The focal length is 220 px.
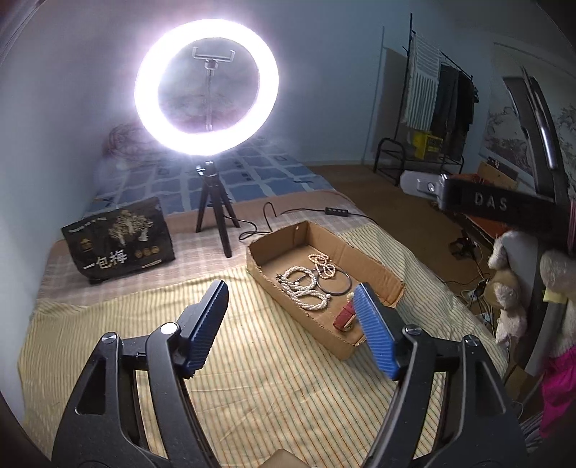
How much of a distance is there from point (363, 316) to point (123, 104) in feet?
4.713

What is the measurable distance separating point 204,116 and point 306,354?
43.5cm

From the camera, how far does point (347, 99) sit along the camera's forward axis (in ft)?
5.766

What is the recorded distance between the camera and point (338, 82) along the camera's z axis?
64.05 inches

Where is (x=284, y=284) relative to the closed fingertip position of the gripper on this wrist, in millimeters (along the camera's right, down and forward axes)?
(-7, 66, 255)

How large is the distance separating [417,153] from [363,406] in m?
2.286

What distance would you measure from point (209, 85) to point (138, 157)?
866mm

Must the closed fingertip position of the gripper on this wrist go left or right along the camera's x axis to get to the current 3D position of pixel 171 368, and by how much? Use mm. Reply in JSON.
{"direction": "left", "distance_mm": 39}

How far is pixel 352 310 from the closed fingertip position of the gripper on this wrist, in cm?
21.0

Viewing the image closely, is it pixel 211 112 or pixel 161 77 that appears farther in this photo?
pixel 211 112

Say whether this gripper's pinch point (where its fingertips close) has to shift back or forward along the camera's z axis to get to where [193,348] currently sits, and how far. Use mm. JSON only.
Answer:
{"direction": "back", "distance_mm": 58}

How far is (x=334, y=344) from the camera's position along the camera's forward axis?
0.276 meters

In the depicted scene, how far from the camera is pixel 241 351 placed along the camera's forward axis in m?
0.292

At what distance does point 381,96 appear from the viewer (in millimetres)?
1838

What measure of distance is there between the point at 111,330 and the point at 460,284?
1330mm

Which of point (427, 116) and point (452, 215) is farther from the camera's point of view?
point (427, 116)

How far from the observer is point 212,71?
298 mm

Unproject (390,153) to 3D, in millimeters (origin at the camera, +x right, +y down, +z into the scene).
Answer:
(937, -678, 1818)

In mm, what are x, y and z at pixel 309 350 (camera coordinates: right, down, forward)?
(31, 189, 303)

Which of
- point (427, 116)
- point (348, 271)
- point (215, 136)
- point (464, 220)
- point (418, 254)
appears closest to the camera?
point (215, 136)

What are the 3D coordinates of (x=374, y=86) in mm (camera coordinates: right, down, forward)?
(842, -1385, 1754)

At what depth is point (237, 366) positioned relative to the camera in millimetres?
271

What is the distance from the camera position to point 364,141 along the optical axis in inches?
82.51

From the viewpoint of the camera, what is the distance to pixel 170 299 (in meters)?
0.350

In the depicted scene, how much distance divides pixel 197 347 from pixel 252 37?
430 millimetres

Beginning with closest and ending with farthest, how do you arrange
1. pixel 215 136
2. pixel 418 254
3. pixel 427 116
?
1. pixel 215 136
2. pixel 418 254
3. pixel 427 116

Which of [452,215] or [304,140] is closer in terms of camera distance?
[452,215]
